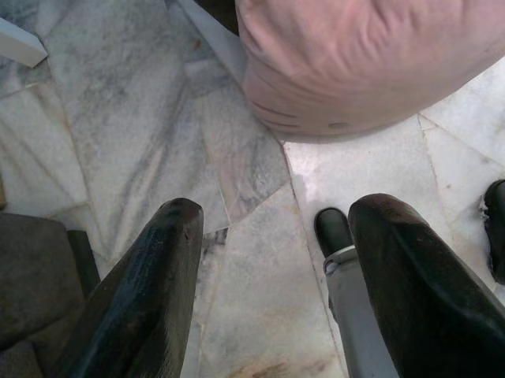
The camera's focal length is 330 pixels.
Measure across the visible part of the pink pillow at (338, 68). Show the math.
Physical span ≈ 28.9 cm
Endpoints: (247, 68), (487, 68)
Apparent span = 487 - 247 = 240 px
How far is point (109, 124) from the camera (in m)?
0.695
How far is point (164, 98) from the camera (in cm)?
67.3
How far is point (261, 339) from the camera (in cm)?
65.0
